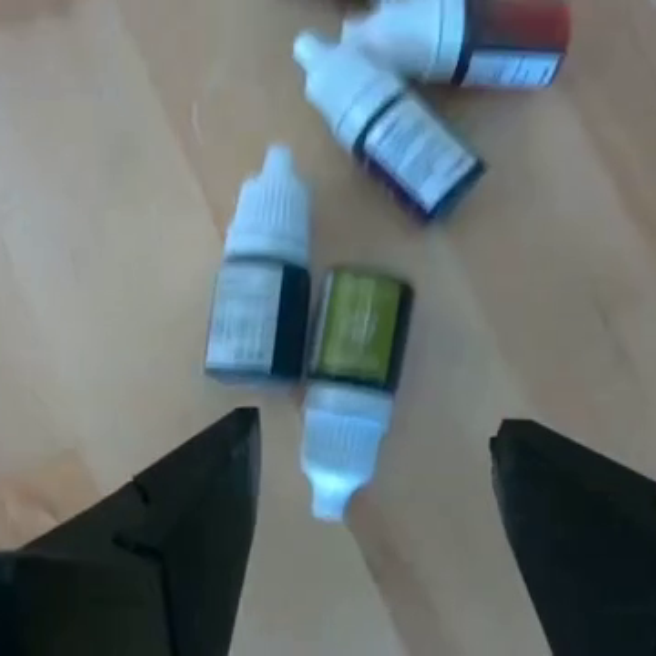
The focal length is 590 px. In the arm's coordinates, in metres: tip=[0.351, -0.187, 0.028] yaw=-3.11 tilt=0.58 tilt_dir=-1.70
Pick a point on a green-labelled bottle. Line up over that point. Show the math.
Green-labelled bottle: at (350, 379)
Where the gripper would land: (376, 438)
Gap right in the image ≈ -0.006 m
Gap up in the image ≈ 0.011 m
Image right, in the arm's axes = (cos(yaw), sin(yaw)) = (cos(-3.11), sin(-3.11)) = (-1.000, -0.032)
Image up, in the arm's axes = (-sin(yaw), cos(yaw)) = (0.032, -1.000)
Move = gap right × image right + gap up × image up = -0.006 × (-1.000, -0.032) + 0.011 × (0.032, -1.000) = (0.006, -0.011) m
Goal = tip + move = (0.351, -0.187) + (0.006, -0.011) = (0.357, -0.198) m
Length of the move = √(0.006² + (-0.011)²) = 0.013 m
Lined up to begin with (within 0.02 m)? 0.013 < 0.02, so yes
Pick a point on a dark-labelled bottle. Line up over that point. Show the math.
Dark-labelled bottle: at (259, 290)
Where the gripper would land: (376, 438)
Gap right in the image ≈ -0.023 m
Gap up in the image ≈ 0.027 m
Image right, in the arm's axes = (cos(yaw), sin(yaw)) = (cos(-3.11), sin(-3.11)) = (-1.000, -0.032)
Image up, in the arm's axes = (-sin(yaw), cos(yaw)) = (0.032, -1.000)
Move = gap right × image right + gap up × image up = -0.023 × (-1.000, -0.032) + 0.027 × (0.032, -1.000) = (0.024, -0.026) m
Goal = tip + move = (0.351, -0.187) + (0.024, -0.026) = (0.375, -0.213) m
Length of the move = √(0.024² + (-0.026)²) = 0.035 m
Lined up to begin with (within 0.02 m)? 0.035 ≥ 0.02, so no
